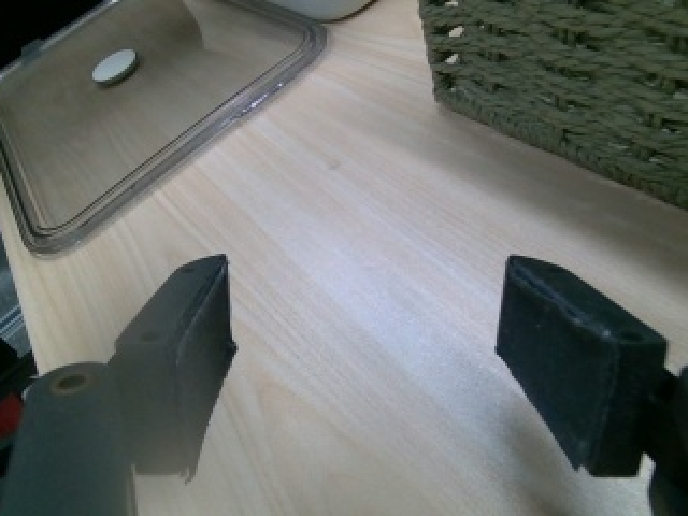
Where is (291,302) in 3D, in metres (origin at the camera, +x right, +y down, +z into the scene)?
(-0.019, 0.016, 0.168)

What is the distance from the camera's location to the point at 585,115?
0.482ft

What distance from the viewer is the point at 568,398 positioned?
0.077m

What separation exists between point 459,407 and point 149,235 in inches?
6.21

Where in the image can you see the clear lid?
(138, 106)

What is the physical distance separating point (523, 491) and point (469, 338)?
0.042m

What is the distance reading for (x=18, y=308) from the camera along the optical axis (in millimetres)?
1207

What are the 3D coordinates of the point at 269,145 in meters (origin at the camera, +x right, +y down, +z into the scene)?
(-0.036, -0.055, 0.226)

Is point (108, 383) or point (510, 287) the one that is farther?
point (510, 287)

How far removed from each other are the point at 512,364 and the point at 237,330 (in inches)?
4.04

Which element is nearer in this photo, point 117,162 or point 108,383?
point 108,383

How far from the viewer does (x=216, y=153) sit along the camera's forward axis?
23.5cm

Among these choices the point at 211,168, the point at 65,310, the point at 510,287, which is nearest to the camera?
the point at 510,287

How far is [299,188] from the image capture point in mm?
201

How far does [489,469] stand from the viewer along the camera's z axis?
0.119 metres

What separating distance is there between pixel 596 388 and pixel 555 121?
0.376 ft

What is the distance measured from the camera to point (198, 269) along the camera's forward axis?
0.092 m

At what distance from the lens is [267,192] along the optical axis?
0.678 feet
